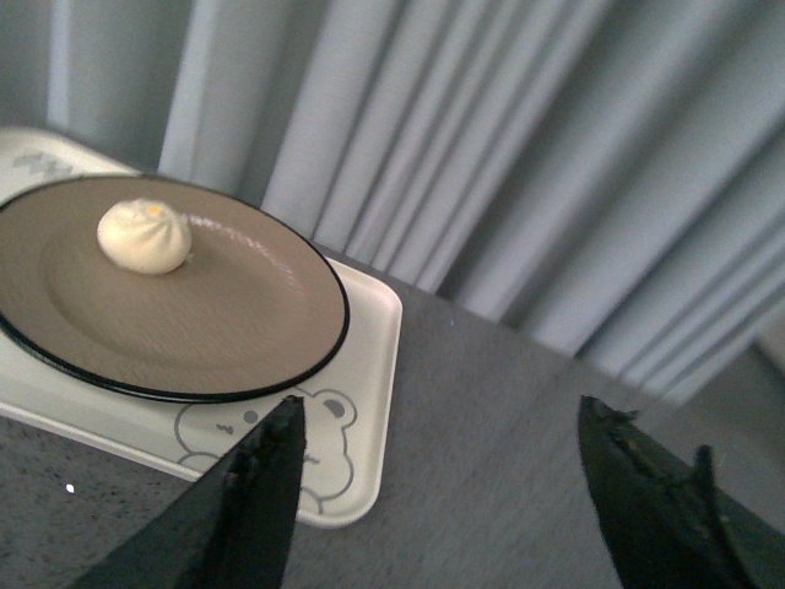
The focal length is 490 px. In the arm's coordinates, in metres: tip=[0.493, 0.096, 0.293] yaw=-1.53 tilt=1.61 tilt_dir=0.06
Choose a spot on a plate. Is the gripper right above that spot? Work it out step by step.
Plate: pixel (234, 319)
Where the gripper would land: below the picture
Gap right in the picture ≈ -0.070 m
Gap up in the picture ≈ 0.222 m
Picture right, in the arm's axes = (cos(yaw), sin(yaw)) = (cos(-1.53), sin(-1.53)) = (0.041, -0.999)
Picture up, in the arm's axes = (-sin(yaw), cos(yaw)) = (0.999, 0.041)
Move = gap right · picture right + gap up · picture up = -0.070 · (0.041, -0.999) + 0.222 · (0.999, 0.041) = (0.219, 0.079) m
Target = tip + move = (0.493, 0.096) + (0.219, 0.079) = (0.712, 0.175) m
Distance to move = √(0.219² + 0.079²) = 0.233 m
Lined up (within 0.02 m)? 0.233 ≥ 0.02, so no
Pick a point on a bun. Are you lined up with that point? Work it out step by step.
Bun: pixel (145, 237)
Where the gripper would land: below the picture
Gap right in the picture ≈ -0.140 m
Gap up in the picture ≈ 0.221 m
Picture right, in the arm's axes = (cos(yaw), sin(yaw)) = (cos(-1.53), sin(-1.53)) = (0.041, -0.999)
Picture up, in the arm's axes = (-sin(yaw), cos(yaw)) = (0.999, 0.041)
Move = gap right · picture right + gap up · picture up = -0.140 · (0.041, -0.999) + 0.221 · (0.999, 0.041) = (0.215, 0.149) m
Target = tip + move = (0.493, 0.096) + (0.215, 0.149) = (0.708, 0.245) m
Distance to move = √(0.215² + 0.149²) = 0.262 m
Lined up (within 0.02 m)? 0.262 ≥ 0.02, so no
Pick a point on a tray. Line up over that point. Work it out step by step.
Tray: pixel (369, 369)
Where the gripper would land: below the picture
Gap right in the picture ≈ 0.041 m
Gap up in the picture ≈ 0.253 m
Picture right, in the arm's axes = (cos(yaw), sin(yaw)) = (cos(-1.53), sin(-1.53)) = (0.041, -0.999)
Picture up, in the arm's axes = (-sin(yaw), cos(yaw)) = (0.999, 0.041)
Move = gap right · picture right + gap up · picture up = 0.041 · (0.041, -0.999) + 0.253 · (0.999, 0.041) = (0.254, -0.031) m
Target = tip + move = (0.493, 0.096) + (0.254, -0.031) = (0.747, 0.065) m
Distance to move = √(0.254² + (-0.031)²) = 0.256 m
Lined up before the move (within 0.02 m)? 0.256 ≥ 0.02, so no
